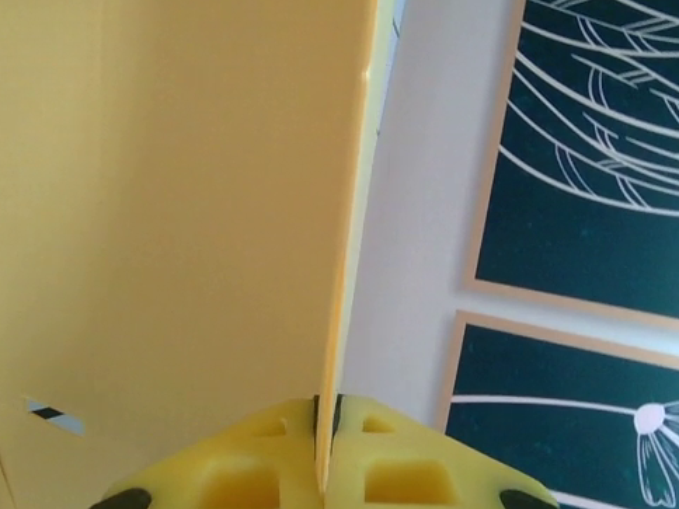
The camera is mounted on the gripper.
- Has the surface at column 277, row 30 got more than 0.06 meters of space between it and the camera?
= yes
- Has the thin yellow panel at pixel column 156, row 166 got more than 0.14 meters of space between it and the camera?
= no
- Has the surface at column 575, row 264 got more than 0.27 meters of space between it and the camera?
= yes
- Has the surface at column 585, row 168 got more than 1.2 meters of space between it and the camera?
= no
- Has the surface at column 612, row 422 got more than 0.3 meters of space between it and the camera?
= yes
